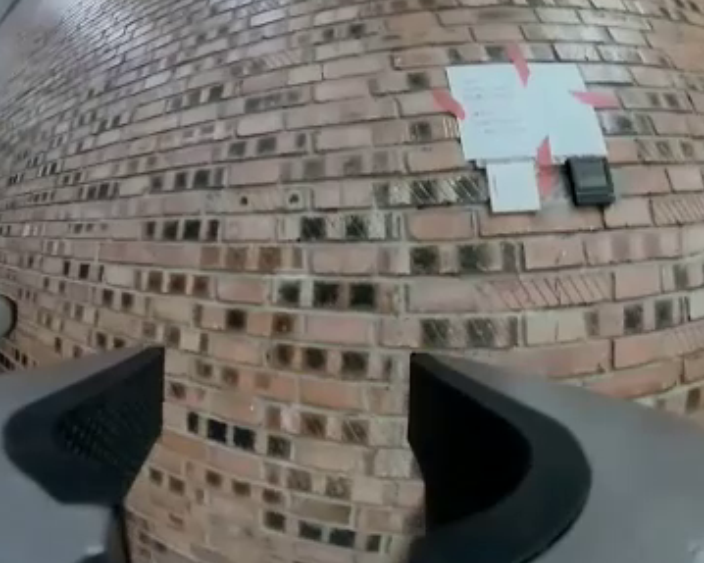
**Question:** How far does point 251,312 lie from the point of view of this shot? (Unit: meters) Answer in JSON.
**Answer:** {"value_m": 0.555}

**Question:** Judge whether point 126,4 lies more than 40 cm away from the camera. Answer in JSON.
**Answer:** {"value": true}

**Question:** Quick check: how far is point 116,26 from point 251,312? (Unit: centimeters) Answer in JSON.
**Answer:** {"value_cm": 133.2}

